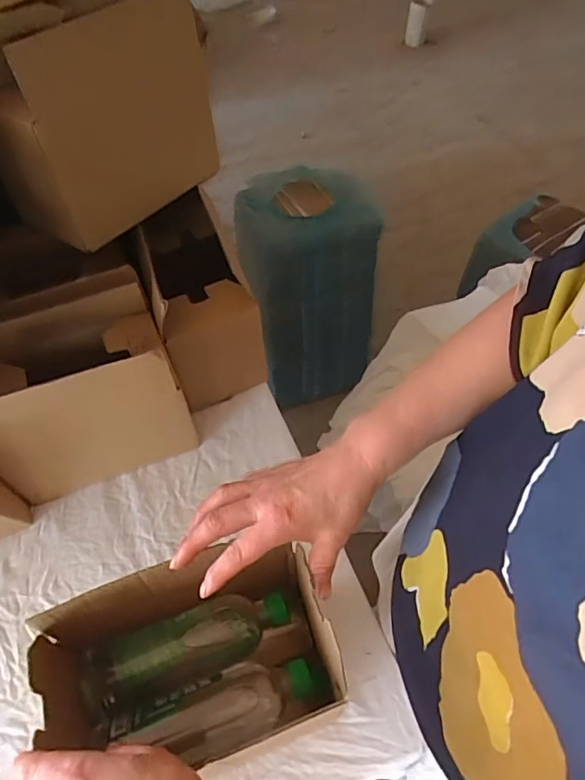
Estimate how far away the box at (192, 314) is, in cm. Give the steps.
Endpoints: (165, 207), (237, 394)
True span ≈ 28.5 cm
Span in the image = √((237 - 165)² + (394 - 207)²) = 200 px
Focal length ≈ 530 px
Distance = focal length × true span / span in the image = 530 × 28.5 / 200 = 75.5 cm
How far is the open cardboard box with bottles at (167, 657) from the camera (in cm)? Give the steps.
Endpoints: (28, 661), (343, 661)
True span ≈ 28.4 cm
Span in the image = 343 - 28 = 315 px
Distance = focal length × true span / span in the image = 530 × 28.4 / 315 = 47.8 cm
